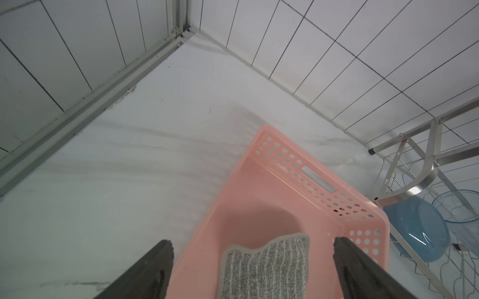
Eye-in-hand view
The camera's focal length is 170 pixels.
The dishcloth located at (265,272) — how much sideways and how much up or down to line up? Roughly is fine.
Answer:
3 centimetres right / 16 centimetres down
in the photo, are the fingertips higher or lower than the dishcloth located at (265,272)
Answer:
higher
